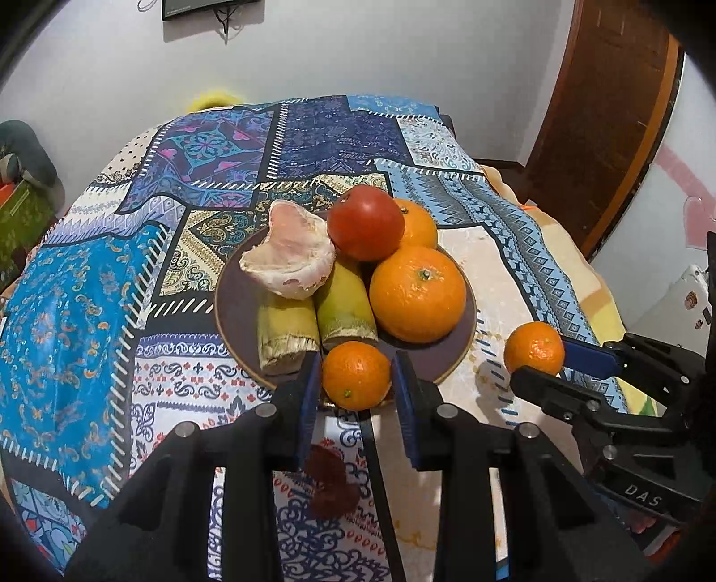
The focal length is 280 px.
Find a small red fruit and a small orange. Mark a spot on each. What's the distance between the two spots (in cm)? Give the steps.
Small red fruit: pixel (366, 225), depth ≈ 15.8 cm
Small orange: pixel (356, 372), depth ≈ 12.5 cm
Offset in the image plane ≈ 7.6 cm
Depth offset = 15.8 - 12.5 = 3.3 cm
Straight-line distance = √(offset in the image plane² + depth offset²) = √(7.6² + 3.3²) = 8.3 cm
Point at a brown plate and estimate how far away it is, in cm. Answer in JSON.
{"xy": [235, 297], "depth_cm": 17.9}
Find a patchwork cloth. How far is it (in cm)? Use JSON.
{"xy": [130, 285], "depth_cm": 17.1}
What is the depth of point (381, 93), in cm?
109.0
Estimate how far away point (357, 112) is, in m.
0.405
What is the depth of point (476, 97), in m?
1.236
